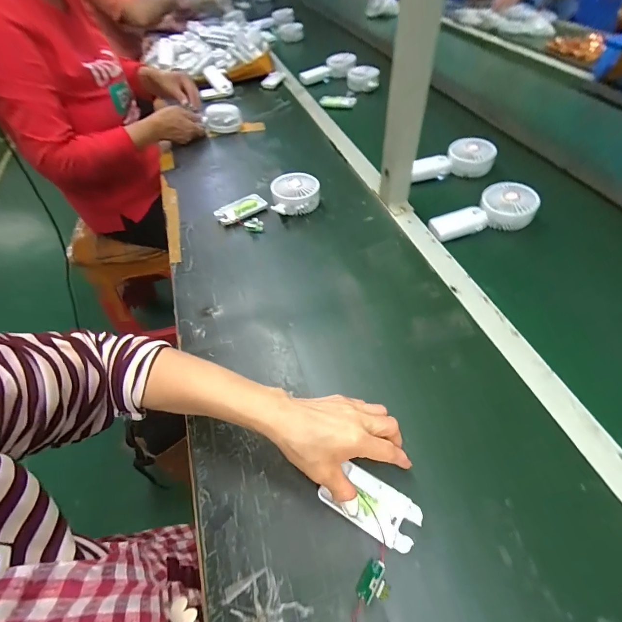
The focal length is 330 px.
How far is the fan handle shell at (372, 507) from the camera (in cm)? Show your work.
Opposite edges: (320, 486), (412, 547)
Physical size ≈ 10.8 cm
Apparent size = √((412 − 320)² + (547 − 486)²) = 110 px
Distance = focal length × physical size / apparent size = 330 × 10.8 / 110 = 32.4 cm
